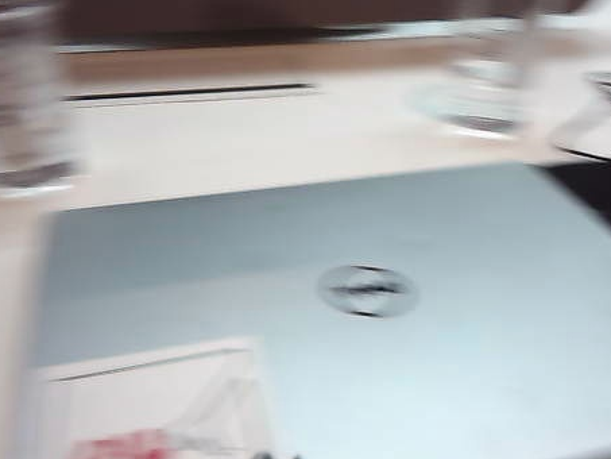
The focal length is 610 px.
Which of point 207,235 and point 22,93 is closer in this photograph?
point 207,235

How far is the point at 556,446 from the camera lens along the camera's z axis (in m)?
0.238

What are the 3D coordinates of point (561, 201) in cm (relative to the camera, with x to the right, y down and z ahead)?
(16.5, -1.8, 38.7)

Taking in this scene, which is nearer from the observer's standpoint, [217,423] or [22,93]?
[217,423]

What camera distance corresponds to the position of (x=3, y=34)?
36.5 centimetres

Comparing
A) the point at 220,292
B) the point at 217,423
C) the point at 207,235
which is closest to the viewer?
the point at 217,423

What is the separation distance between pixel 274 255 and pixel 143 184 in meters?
0.150

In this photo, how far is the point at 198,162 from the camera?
47.0 centimetres

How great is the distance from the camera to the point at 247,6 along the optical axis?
675mm

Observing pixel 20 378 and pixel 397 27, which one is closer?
pixel 20 378

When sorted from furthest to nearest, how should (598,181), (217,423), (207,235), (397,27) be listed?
(397,27)
(598,181)
(207,235)
(217,423)

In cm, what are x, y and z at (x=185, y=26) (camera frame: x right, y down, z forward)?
(-12.9, -21.9, 67.4)

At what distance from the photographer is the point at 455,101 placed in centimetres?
52.2

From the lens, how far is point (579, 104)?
1.890 ft

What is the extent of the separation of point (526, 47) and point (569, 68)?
0.231 metres

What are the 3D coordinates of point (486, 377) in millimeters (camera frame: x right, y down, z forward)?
(80, 65, 265)

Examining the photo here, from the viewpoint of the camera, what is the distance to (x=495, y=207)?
0.382 metres

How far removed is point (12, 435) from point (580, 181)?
0.387m

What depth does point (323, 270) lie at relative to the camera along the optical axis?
1.075 feet

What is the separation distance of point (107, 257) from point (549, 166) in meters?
0.324

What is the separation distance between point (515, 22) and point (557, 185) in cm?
12.7

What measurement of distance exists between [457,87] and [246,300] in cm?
30.0

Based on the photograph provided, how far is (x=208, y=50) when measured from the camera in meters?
0.692
